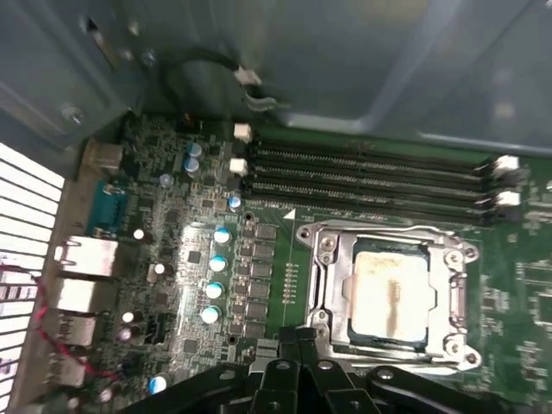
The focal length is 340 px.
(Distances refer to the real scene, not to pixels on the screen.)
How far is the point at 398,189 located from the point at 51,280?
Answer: About 0.184 m.
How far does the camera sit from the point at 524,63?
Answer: That's 0.134 m.
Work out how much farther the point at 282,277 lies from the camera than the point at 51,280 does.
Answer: The point at 282,277 is farther by 0.033 m.
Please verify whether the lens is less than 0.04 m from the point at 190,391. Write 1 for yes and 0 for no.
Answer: 0
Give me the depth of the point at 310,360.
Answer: I'd estimate 0.123 m.
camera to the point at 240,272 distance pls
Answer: 0.185 m, roughly.
